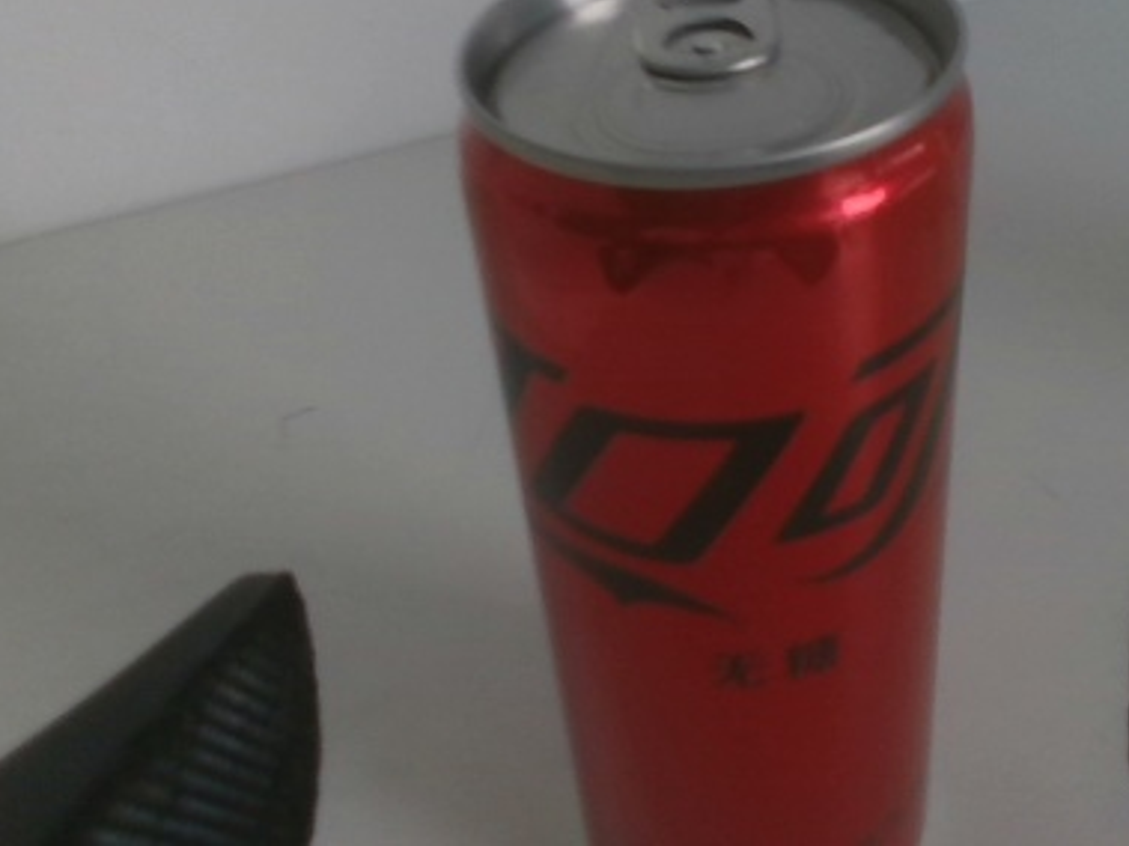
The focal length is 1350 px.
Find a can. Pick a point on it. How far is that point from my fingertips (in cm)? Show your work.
Where the fingertips would meet: pixel (732, 659), depth ≈ 11.9 cm
Can: pixel (719, 129), depth ≈ 15.2 cm
Forward = object depth − fingertip depth = 15.2 − 11.9 = 3.3 cm
Right of the fingertips ≈ 0.0 cm
Down from the fingertips ≈ -5.1 cm
Total distance = √(forward² + right² + down²) = √(3.3² + 0.0² + (-5.1)²) = 6.1 cm
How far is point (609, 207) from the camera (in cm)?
14.2
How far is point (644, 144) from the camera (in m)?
0.147
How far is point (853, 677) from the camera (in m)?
0.180
